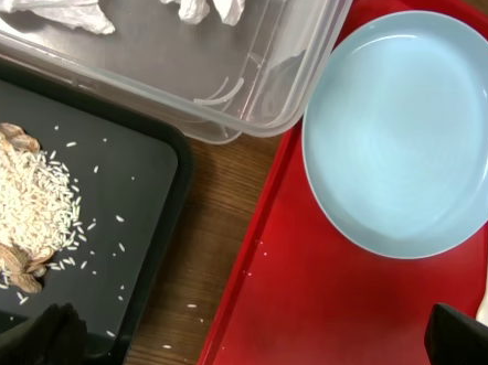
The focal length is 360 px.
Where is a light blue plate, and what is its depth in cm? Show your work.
Location: (411, 140)
Edges: (360, 246), (465, 25)
Size in the image = sqrt((465 - 360)^2 + (246 - 25)^2) = 245 px
True size: about 18.8 cm
Distance from the camera = focal length * true size / size in the image = 360 * 18.8 / 245 = 27.6 cm
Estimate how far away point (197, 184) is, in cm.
26.2
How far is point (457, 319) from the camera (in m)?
0.082
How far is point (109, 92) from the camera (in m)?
0.237
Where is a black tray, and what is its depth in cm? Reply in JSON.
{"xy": [146, 152], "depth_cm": 24.9}
